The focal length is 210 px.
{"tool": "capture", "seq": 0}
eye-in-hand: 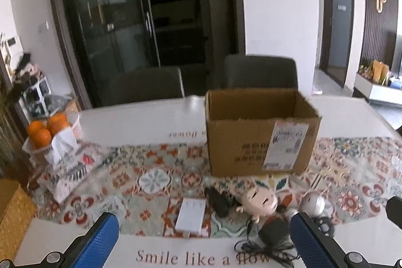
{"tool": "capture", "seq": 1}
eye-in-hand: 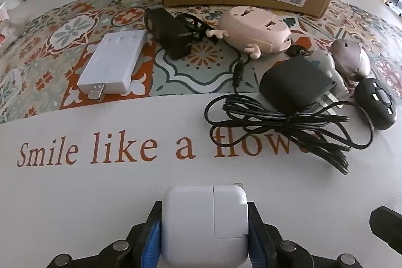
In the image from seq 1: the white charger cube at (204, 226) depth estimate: 9.6 centimetres.
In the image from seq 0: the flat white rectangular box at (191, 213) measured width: 5.0 centimetres.
